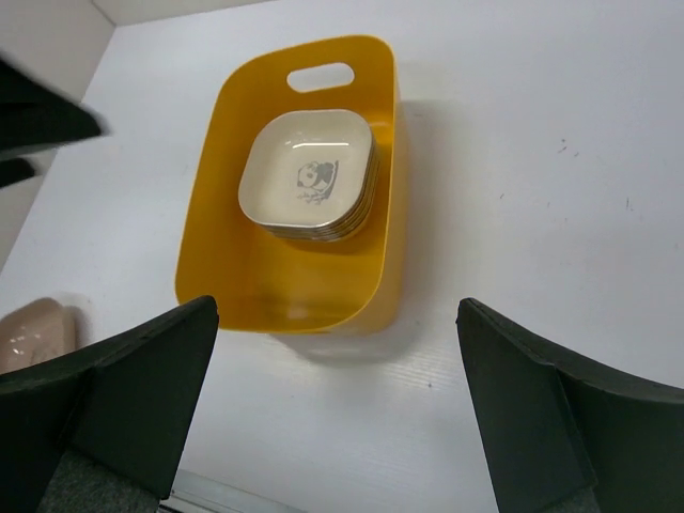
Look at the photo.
what's the real distance the point at (487, 288) to the point at (407, 211)
(in cm) Just the number. -> 12.3
Which object, the point at (429, 462) or the point at (270, 301), has more distance to the camera? -> point at (270, 301)
How much is the distance from the point at (270, 301) to the point at (622, 136) in cm? Just the number. -> 41.6
